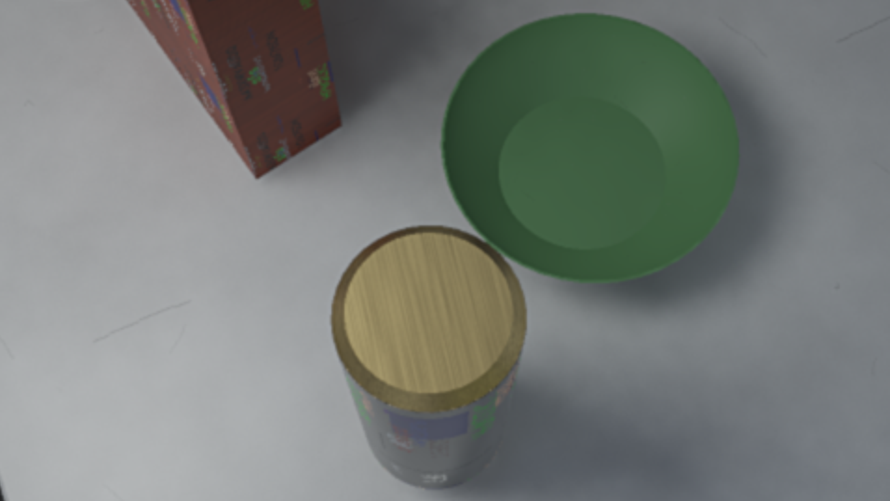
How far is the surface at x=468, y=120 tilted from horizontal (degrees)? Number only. 49
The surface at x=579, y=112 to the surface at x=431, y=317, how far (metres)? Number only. 0.189
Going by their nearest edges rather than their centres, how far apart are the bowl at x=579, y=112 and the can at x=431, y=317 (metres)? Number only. 0.033
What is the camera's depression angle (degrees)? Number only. 69
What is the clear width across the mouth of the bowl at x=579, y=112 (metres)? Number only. 0.111
